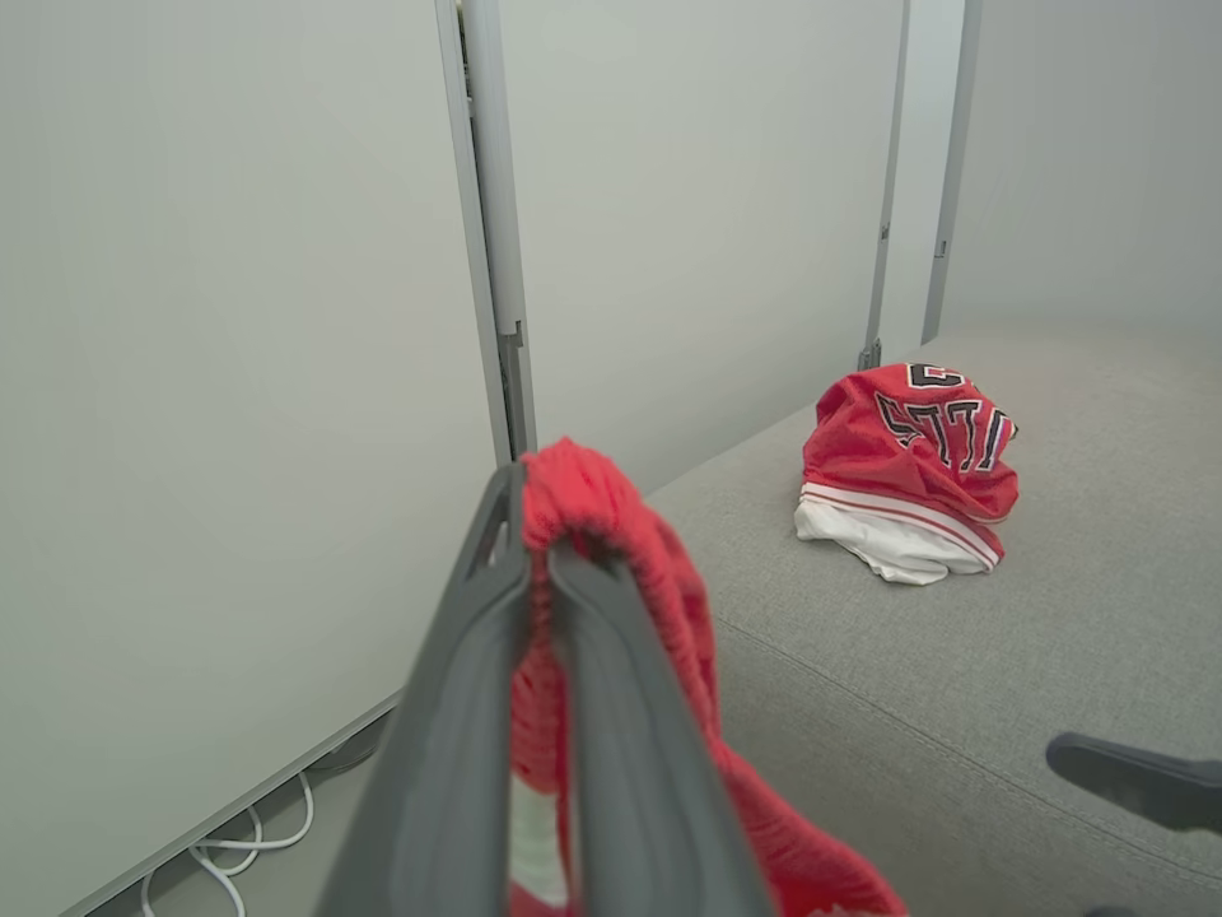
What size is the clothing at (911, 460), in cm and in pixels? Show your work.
Actual size ≈ 18.3 cm
Edges: (895, 581), (925, 364)
Size in pixels = sqrt((925 - 895)^2 + (581 - 364)^2) = 219 px
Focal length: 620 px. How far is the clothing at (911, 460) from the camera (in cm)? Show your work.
Distance = focal length * actual size / size in pixels = 620 * 18.3 / 219 = 51.8 cm
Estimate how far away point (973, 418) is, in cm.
47.1
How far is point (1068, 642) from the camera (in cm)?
40.1
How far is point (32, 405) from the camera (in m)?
0.476
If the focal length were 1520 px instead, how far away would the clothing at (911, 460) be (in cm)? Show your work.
Distance = focal length * actual size / size in pixels = 1520 * 18.3 / 219 = 127.0 cm
